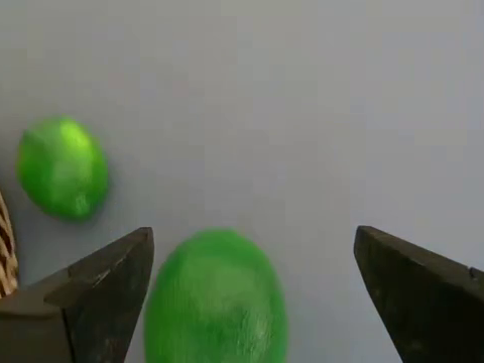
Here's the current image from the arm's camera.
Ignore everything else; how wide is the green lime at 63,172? 61 millimeters, roughly.
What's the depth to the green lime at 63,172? 182 millimeters.
